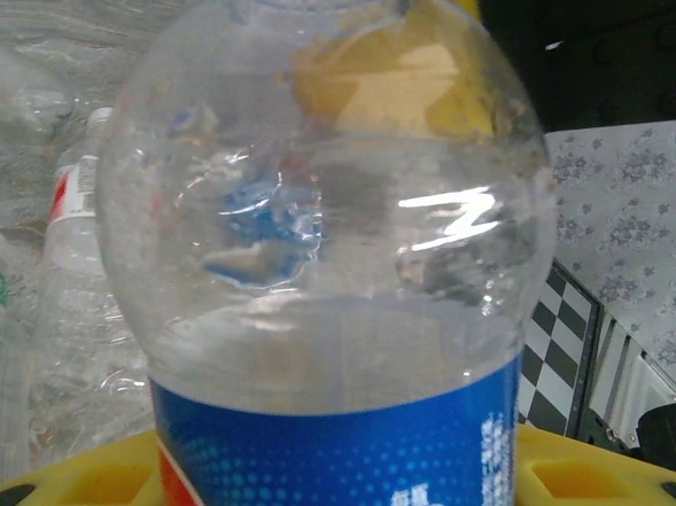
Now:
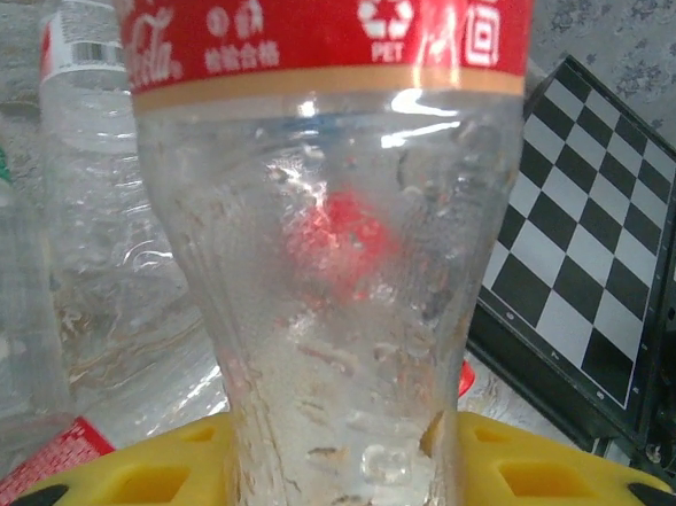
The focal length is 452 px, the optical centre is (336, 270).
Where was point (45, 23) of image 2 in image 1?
[63, 172]
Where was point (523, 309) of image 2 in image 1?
hidden
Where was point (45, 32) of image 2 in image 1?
[62, 180]
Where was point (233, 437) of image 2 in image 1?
moved
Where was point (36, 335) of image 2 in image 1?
[1, 449]
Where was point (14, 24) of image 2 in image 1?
[29, 160]
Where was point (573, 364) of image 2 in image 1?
hidden
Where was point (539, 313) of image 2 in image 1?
hidden
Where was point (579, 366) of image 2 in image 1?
hidden
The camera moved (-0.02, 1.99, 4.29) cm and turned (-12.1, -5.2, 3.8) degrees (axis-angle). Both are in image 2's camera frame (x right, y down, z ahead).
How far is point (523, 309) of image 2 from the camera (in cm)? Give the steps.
Same point in image 1: hidden, so can't triangulate
Estimated depth ≈ 29.3 cm
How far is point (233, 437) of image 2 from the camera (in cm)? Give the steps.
Same point in image 1: it moved, so can't triangulate
Estimated depth ≈ 7.6 cm
